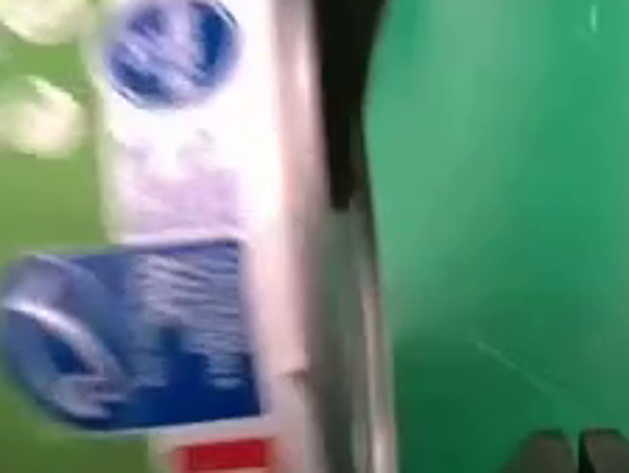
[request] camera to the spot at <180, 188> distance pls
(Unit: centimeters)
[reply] 6.7 centimeters
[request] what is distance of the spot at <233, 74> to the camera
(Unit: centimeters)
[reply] 7.0 centimeters
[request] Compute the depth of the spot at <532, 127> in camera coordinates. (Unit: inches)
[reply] 7.0 inches
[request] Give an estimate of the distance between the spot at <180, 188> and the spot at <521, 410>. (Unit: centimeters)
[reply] 8.3 centimeters
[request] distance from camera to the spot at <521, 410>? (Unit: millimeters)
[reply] 134 millimeters
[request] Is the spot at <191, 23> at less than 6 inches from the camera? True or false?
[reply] True
